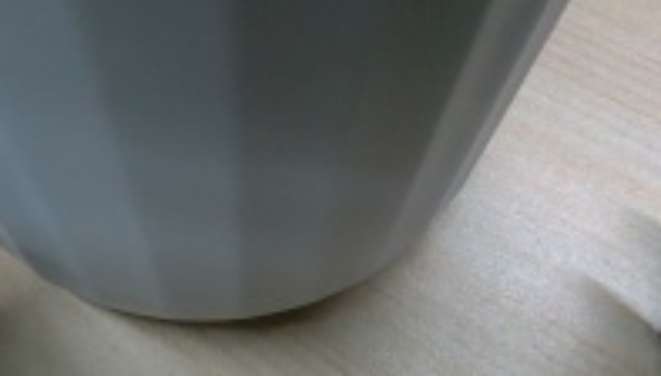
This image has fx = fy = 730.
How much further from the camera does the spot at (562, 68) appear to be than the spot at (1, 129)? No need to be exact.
71 millimetres
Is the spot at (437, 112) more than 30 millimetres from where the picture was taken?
Yes
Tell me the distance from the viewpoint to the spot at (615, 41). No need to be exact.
130 millimetres
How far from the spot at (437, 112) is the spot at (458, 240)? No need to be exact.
48 millimetres
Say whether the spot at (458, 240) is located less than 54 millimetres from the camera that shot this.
No
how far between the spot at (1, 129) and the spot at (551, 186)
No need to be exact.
84 millimetres
